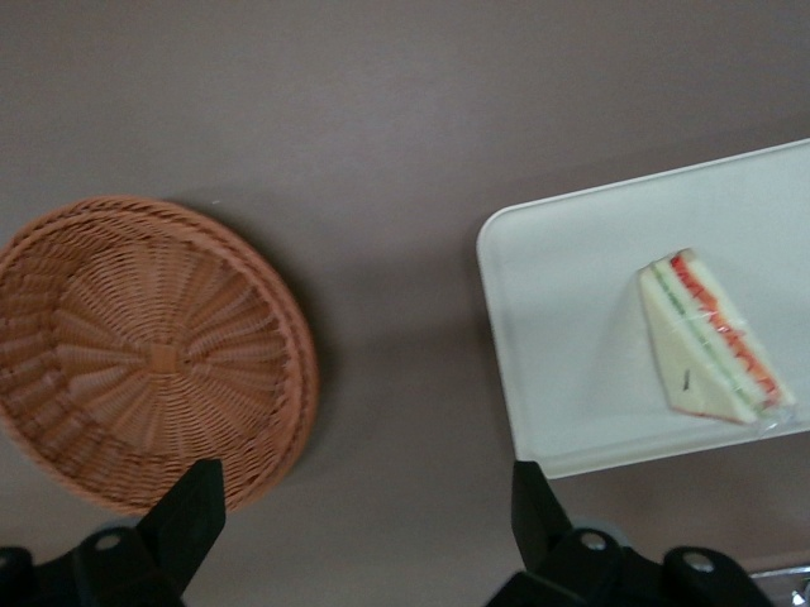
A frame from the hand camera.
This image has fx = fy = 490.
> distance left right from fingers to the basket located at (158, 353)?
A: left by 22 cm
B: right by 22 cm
A: left by 22 cm
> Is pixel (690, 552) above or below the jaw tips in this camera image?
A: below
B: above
A: below
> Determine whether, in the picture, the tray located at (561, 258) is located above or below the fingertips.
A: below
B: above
B: above
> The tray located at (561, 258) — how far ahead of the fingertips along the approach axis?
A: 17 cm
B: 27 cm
B: 27 cm
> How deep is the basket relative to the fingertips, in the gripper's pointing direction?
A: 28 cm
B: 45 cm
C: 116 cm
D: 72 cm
A: 28 cm
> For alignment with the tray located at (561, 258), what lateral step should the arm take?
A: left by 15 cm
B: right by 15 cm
B: right by 15 cm
